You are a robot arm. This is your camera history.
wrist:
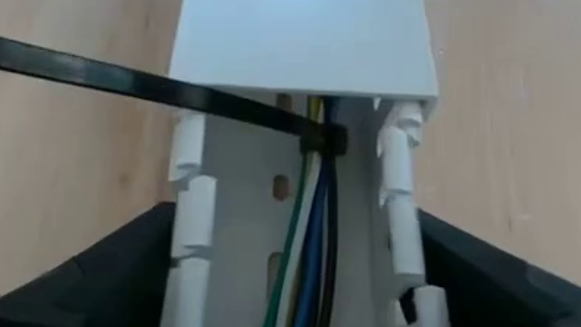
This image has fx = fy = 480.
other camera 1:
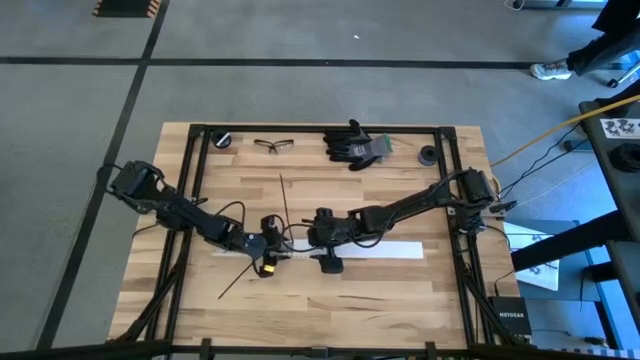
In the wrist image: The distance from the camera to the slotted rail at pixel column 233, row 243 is 0.131 m.
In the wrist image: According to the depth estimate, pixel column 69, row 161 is 0.139 m from the camera.
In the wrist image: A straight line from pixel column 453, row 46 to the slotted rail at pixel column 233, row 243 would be 0.108 m long.
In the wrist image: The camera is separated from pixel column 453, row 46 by 0.177 m.
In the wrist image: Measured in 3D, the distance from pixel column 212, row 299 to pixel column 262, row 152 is 0.045 m.
